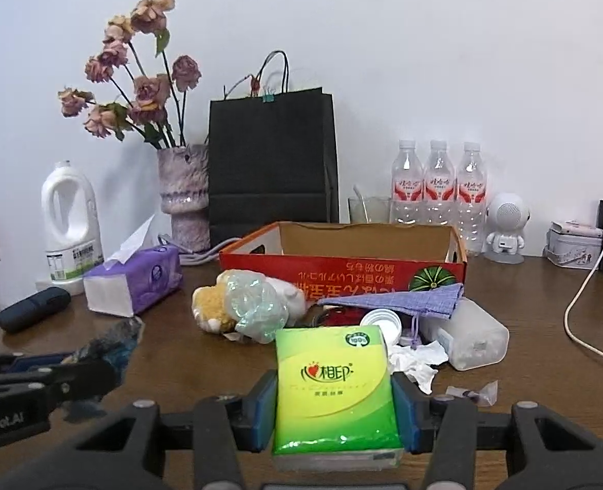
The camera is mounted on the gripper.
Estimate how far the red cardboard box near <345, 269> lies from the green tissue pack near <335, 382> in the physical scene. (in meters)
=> Approximately 0.350 m.
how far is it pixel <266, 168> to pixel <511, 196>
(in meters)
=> Looks like 0.475 m.
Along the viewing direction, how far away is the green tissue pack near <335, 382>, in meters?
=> Looks like 0.129 m.
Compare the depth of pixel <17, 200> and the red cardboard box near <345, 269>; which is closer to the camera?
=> Should be the red cardboard box near <345, 269>.
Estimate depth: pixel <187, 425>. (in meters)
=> It's about 0.086 m away.
